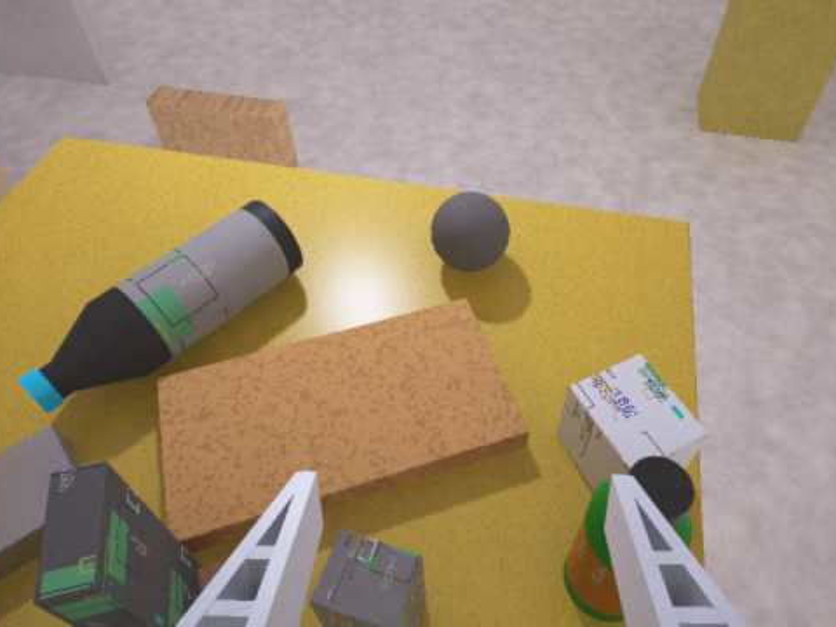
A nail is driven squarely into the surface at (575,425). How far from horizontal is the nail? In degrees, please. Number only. 0
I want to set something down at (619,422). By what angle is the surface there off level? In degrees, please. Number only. 0
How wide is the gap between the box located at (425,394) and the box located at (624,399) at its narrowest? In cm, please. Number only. 2.3
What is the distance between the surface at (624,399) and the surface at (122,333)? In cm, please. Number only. 33.7
